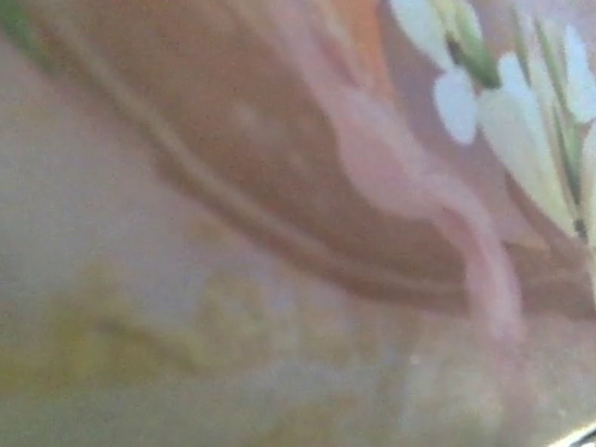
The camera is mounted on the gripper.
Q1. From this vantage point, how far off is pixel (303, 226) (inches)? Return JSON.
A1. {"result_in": 2.2}

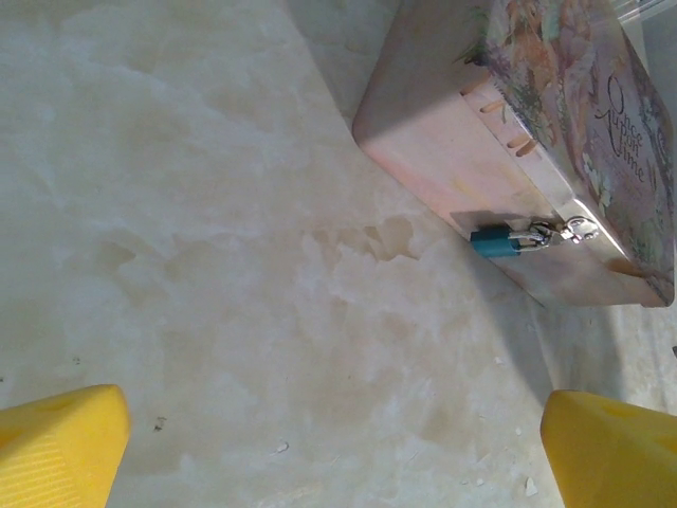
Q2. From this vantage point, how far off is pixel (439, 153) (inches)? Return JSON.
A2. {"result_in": 8.7}

